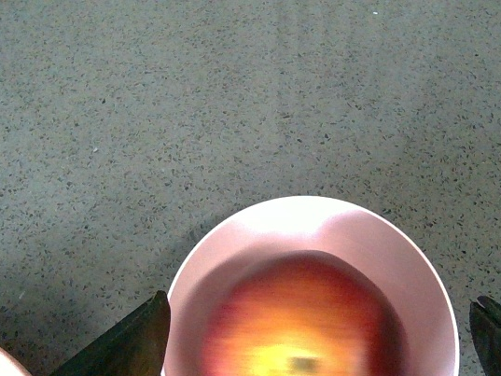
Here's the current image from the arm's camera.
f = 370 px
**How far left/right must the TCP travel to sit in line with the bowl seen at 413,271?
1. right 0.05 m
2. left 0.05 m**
1.

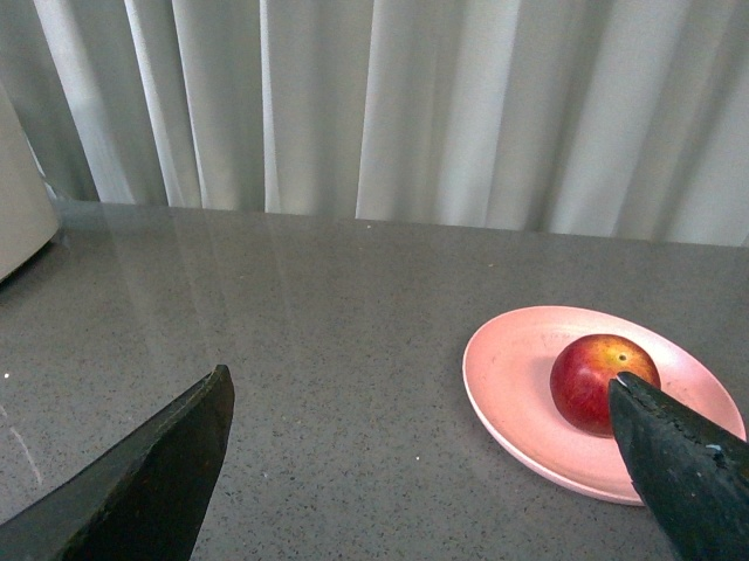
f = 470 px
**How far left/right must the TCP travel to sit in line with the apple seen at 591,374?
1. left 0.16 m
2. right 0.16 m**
2.

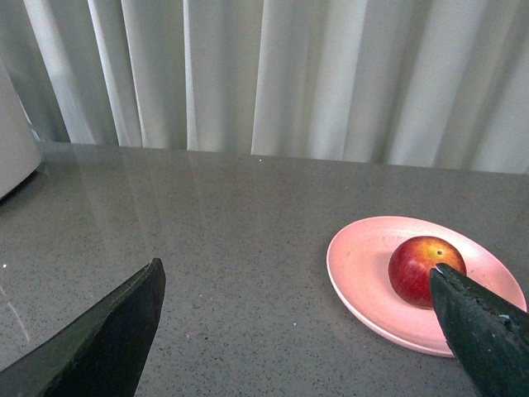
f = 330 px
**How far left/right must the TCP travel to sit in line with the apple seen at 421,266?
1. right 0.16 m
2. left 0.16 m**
1.

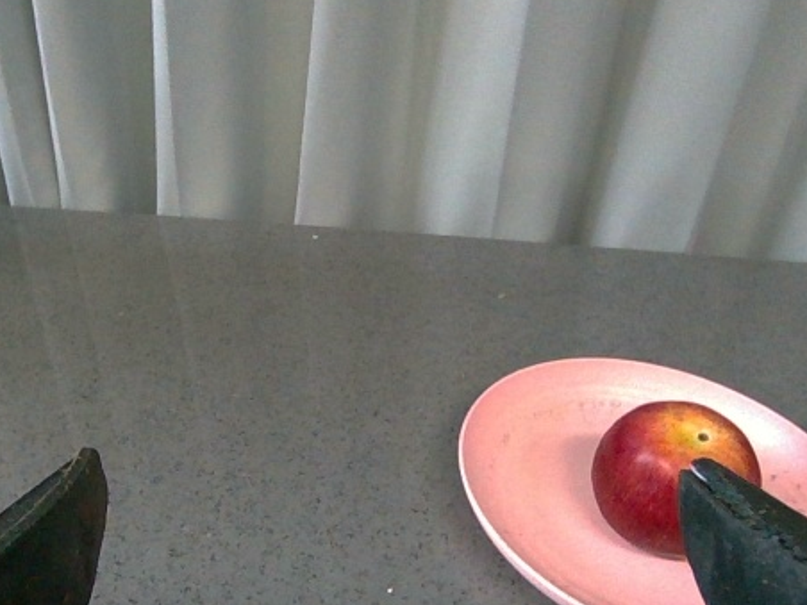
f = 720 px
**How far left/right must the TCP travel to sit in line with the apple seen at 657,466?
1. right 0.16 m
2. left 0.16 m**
1.

